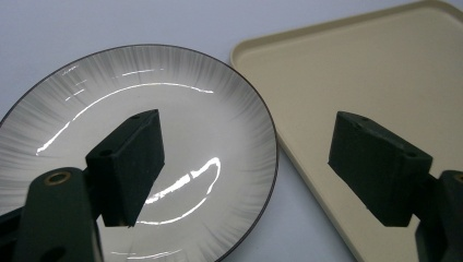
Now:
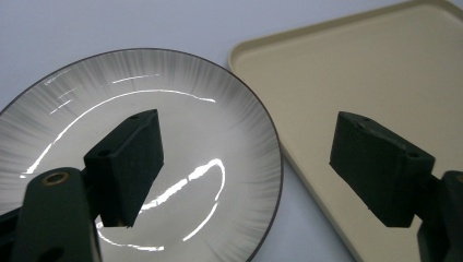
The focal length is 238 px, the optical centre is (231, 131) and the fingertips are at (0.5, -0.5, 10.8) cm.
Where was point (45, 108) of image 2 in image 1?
[58, 97]
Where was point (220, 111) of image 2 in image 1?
[221, 105]
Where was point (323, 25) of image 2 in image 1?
[325, 26]
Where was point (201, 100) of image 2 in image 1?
[204, 93]
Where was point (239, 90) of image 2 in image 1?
[239, 84]
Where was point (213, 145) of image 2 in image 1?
[213, 138]
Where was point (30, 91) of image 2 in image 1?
[44, 82]
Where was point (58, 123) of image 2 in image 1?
[69, 112]
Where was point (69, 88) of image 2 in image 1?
[80, 80]
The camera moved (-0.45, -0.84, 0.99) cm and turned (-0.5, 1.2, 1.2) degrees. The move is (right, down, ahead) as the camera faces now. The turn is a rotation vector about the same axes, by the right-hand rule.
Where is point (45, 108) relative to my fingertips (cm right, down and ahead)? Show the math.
Match in image 1: (58, 97)
Lens distortion: small
With the camera's turn undone = (58, 97) rotated by (0.5, -1.2, -1.2) degrees = (49, 98)
Parallax in y = 98 - 108 = -10 px
Pixels from centre = 98 - 131 = -33 px
Depth = (focal length * move down - pixels from centre * move ahead) / parallax = (238 * (-0.84) - (-33) * 0.99) / (-10) = (-199.92 - (-32.67)) / (-10) = -167.25 / (-10) = 16.7 cm
Right of the camera = (x - centre x) * depth / focal length = (45 - 231) * 16.7 / 238 = -13.1 cm
Down from the camera = (y - centre y) * depth / focal length = (108 - 131) * 16.7 / 238 = -1.6 cm
Offset = (right, down, depth) - fingertips = (-13.1, -1.6, 16.7) - (0.5, -0.5, 10.8) = (-13.6, -1.1, 5.9) cm
Between the fingers? no
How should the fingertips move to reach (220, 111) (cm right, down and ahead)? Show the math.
Match in image 1: (221, 105)
Lens distortion: small
With the camera's turn undone = (221, 105) rotated by (0.5, -1.2, -1.2) degrees = (215, 103)
Parallax in y = 103 - 111 = -8 px, too small to triangulate
Depth by eye ~ 19.6 cm
Right of the camera = (x - centre x) * depth / focal length = (220 - 231) * 19.6 / 238 = -0.9 cm
Down from the camera = (y - centre y) * depth / focal length = (111 - 131) * 19.6 / 238 = -1.6 cm
Offset = (right, down, depth) - fingertips = (-0.9, -1.6, 19.6) - (0.5, -0.5, 10.8) = (-1.4, -1.1, 8.8) cm
Between the fingers? no
